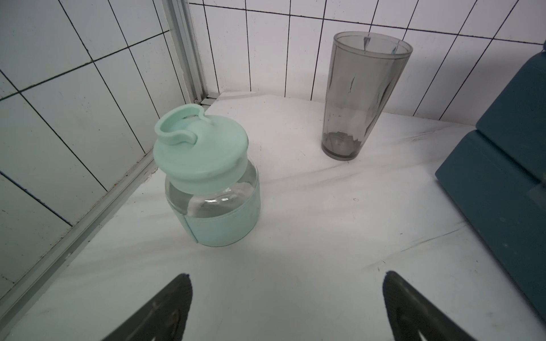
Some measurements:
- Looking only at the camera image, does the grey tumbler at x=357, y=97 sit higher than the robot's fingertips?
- yes
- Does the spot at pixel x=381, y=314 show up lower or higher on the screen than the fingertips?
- lower
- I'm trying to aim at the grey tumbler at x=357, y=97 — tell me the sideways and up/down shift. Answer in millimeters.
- right 83 millimeters, then up 62 millimeters
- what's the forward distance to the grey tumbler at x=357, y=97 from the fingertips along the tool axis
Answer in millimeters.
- 159 millimeters
